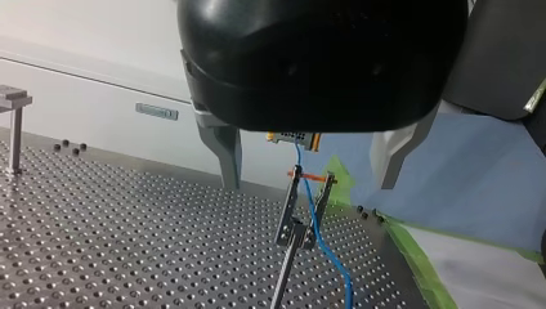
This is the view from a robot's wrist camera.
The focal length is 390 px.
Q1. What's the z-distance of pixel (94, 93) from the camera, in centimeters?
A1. approximately 108.5 cm

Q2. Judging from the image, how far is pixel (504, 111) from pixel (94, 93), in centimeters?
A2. approximately 116.6 cm

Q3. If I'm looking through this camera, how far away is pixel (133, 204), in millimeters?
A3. approximately 523 mm

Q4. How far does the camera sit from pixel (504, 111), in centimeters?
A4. approximately 114.2 cm

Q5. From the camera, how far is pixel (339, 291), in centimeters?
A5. approximately 45.0 cm

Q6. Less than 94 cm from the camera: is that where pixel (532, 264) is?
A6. yes

